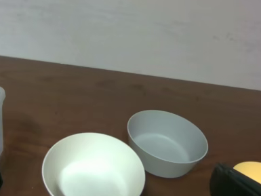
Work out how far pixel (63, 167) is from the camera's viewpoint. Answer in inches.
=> 11.2 in.
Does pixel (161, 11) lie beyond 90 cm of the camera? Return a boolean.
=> False
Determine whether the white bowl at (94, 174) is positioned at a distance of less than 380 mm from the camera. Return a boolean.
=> True
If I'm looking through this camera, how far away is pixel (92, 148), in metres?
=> 0.306 m.
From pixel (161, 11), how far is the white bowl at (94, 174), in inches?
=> 16.2 in.
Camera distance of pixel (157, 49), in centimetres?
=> 58.1 cm.
